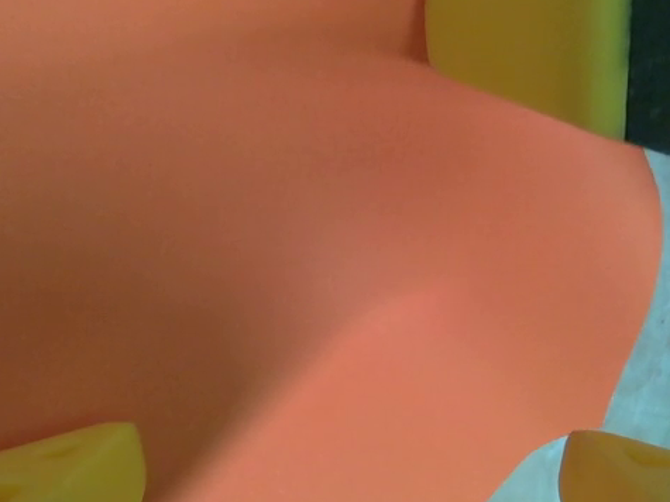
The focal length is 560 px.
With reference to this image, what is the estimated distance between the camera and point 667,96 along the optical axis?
0.210 ft

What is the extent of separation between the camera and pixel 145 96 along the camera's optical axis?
0.09 m

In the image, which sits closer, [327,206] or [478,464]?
[327,206]

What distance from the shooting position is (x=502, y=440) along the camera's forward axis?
0.17 metres

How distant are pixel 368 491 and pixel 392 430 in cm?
1.5

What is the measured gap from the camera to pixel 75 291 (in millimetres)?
90

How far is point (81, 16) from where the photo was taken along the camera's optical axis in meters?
0.09

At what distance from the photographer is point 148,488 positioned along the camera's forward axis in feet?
0.32

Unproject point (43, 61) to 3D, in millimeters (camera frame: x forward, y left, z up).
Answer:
(84, 44, 29)

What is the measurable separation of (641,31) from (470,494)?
0.448 ft

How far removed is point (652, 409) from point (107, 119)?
264mm

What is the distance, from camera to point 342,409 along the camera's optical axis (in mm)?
126

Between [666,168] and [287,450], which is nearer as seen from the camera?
[287,450]

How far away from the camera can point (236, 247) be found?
0.11 metres

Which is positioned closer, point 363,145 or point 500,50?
point 500,50

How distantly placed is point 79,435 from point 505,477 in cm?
13.5

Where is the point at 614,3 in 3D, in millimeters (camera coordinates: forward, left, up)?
(64, -33, 29)

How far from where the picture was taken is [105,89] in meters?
0.09

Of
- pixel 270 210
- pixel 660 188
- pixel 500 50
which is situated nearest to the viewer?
pixel 500 50

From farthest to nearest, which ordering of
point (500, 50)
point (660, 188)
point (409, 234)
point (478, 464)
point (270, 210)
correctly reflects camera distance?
point (660, 188), point (478, 464), point (409, 234), point (270, 210), point (500, 50)

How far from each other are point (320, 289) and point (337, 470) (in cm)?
4.3

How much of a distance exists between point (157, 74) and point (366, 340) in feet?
0.24

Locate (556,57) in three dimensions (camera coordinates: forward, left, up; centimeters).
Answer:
(7.4, -3.0, 2.6)
